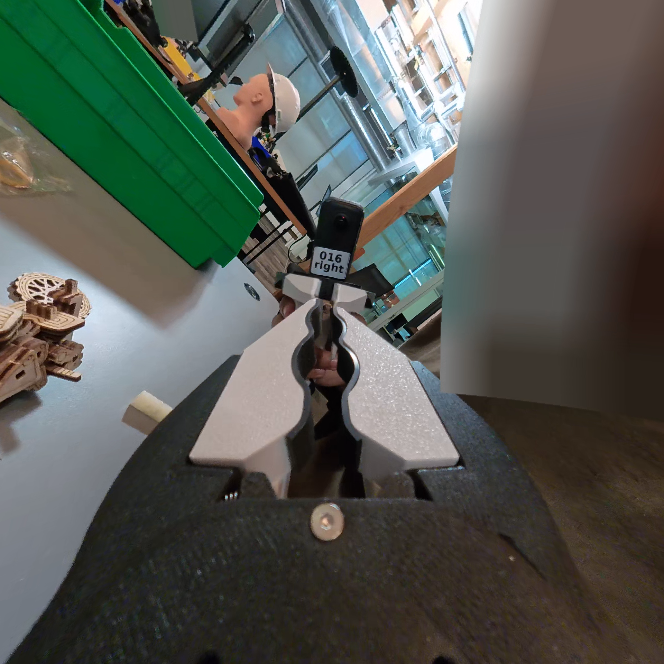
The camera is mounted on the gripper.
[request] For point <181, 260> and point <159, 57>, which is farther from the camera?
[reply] point <159, 57>
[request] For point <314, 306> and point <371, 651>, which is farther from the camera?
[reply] point <314, 306>
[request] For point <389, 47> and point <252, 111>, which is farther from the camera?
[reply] point <389, 47>
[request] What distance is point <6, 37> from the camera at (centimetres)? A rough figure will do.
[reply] 21
